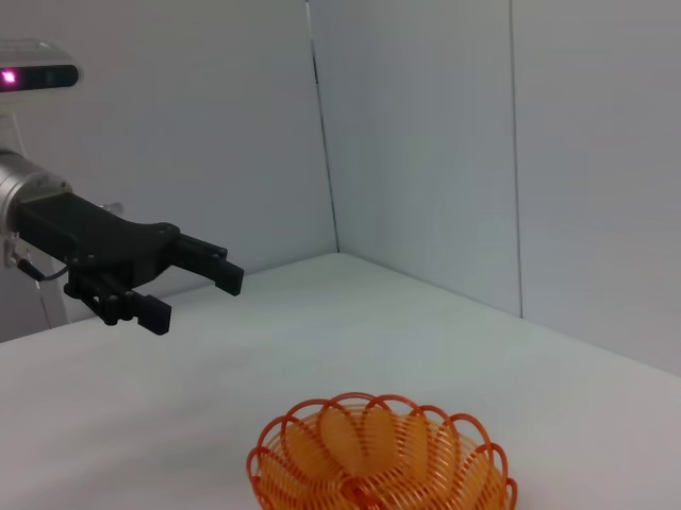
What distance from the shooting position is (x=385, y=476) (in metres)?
0.411

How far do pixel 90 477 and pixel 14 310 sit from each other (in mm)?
687

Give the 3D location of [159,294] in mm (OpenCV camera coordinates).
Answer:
(-254, 52, 873)

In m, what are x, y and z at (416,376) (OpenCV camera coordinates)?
(0.061, 0.105, 0.564)

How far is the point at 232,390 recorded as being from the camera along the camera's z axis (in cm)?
58.4

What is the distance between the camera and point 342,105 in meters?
0.865

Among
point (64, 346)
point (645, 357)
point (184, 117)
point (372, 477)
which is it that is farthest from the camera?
point (184, 117)

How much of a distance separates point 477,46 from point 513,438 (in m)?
0.359

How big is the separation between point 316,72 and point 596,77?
48.3 centimetres

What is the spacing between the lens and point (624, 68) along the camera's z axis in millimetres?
479

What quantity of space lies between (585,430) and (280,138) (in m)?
0.594

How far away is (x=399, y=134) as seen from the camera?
0.762 metres

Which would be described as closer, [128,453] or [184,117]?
[128,453]

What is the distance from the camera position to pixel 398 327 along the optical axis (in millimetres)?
673

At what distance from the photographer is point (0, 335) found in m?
1.053

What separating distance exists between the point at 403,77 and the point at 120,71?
34.6cm

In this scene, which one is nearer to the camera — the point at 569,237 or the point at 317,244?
the point at 569,237

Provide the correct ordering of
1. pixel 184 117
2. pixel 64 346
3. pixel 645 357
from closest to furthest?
1. pixel 645 357
2. pixel 64 346
3. pixel 184 117

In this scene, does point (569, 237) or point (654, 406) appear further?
point (569, 237)

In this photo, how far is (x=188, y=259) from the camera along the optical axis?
42.8cm

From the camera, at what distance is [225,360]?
0.650 metres

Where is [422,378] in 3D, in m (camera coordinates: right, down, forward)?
(0.065, 0.106, 0.558)

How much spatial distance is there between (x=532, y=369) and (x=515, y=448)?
12.0 centimetres
